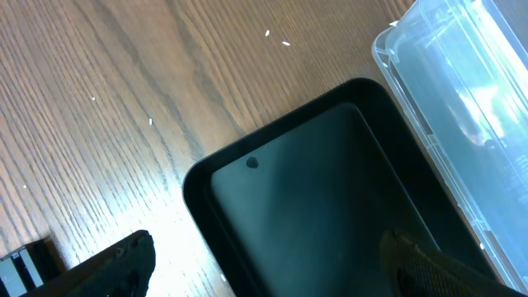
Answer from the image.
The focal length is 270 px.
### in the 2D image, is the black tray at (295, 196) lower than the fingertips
No.

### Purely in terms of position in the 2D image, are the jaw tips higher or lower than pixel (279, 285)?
Higher.

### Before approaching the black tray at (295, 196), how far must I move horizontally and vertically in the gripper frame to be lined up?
Right 0.028 meters / down 0.079 meters.

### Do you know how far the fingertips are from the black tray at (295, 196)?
0.160 meters.

